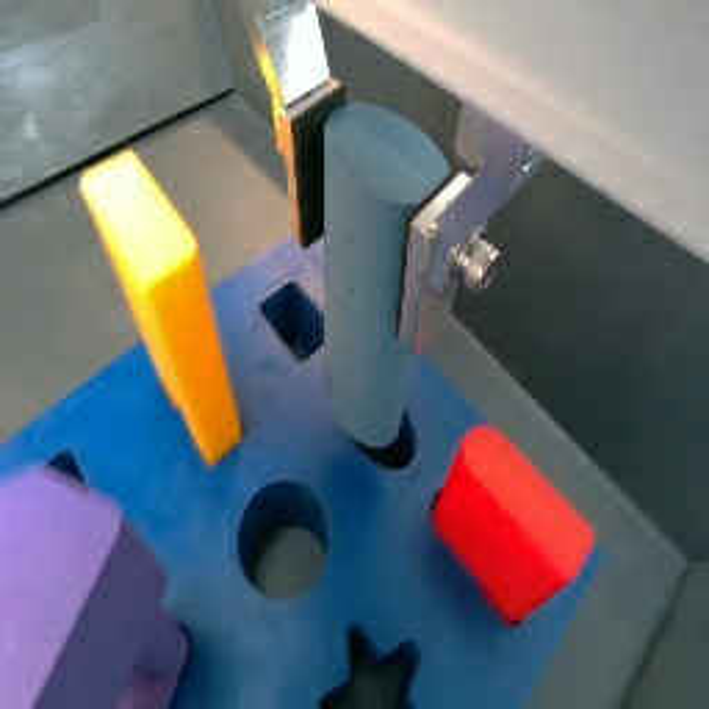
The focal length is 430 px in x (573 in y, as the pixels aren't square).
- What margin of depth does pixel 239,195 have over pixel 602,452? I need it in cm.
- 10.7 cm
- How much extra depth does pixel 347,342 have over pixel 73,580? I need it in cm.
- 6.6 cm
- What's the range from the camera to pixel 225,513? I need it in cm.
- 20.7 cm
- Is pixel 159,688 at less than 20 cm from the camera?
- Yep
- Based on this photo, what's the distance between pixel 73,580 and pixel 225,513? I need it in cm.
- 11.3 cm
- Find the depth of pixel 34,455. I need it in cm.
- 21.6 cm
